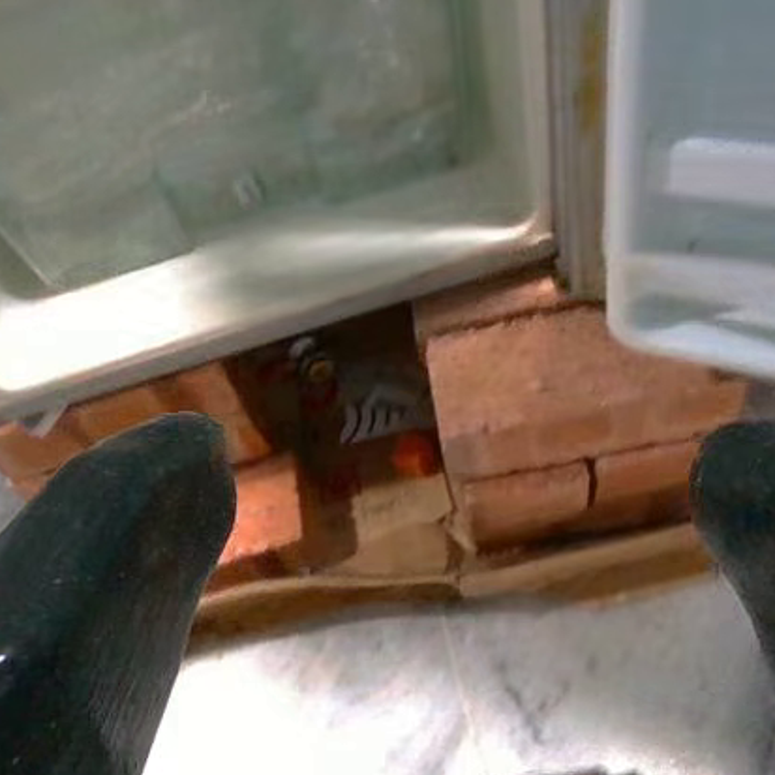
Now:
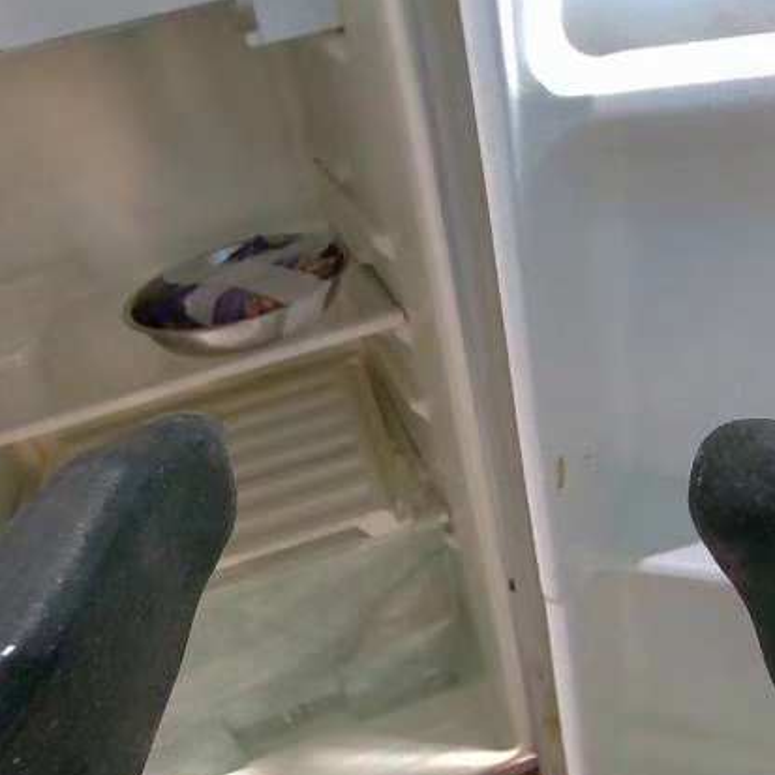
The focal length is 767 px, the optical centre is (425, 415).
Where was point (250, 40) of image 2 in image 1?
out of view
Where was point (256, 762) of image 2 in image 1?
[203, 248]
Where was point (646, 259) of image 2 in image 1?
out of view
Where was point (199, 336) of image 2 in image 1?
out of view
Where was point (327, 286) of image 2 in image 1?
out of view
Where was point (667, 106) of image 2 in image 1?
out of view
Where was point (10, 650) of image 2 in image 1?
on the gripper
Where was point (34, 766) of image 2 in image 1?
on the gripper
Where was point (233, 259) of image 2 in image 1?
out of view
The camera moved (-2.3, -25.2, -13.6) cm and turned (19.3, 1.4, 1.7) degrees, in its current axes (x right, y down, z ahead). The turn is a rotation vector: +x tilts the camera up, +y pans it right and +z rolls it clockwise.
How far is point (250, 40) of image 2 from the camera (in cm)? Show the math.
Same point in image 1: out of view, so can't triangulate
Estimated depth ≈ 42.2 cm
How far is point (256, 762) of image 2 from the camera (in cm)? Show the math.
Same point in image 1: (203, 248)
Lens distortion: small
Corrected for the turn = (203, 248) rotated by (-19.3, -1.4, -1.7) degrees = (185, 516)
Disparity in y = 516 - 762 = -246 px
Pixels from centre = 516 - 415 = 101 px
Depth = (focal length × move down - pixels from centre × move ahead) / disparity = (767 × (-25.2) - 101 × (-13.6)) / (-246) = (-19328.4 - (-1373.6)) / (-246) = -17954.8 / (-246) = 73.0 cm
